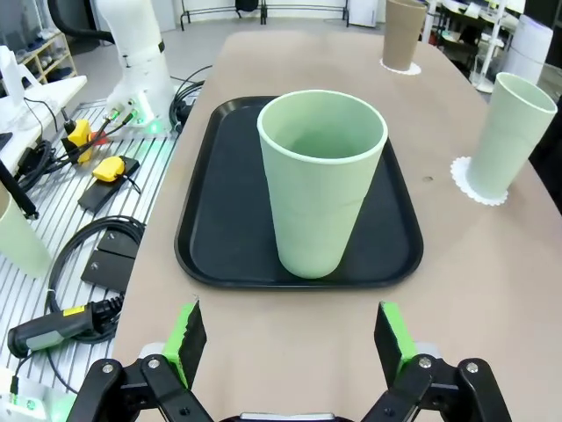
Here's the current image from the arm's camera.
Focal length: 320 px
point (168,61) camera range: 264.2 cm
point (18,103) camera range: 59.3 cm
point (435,366) camera range: 8.8 cm
point (103,62) camera range: 280.6 cm
point (555,165) camera range: 49.3 cm
point (285,209) camera range: 23.2 cm
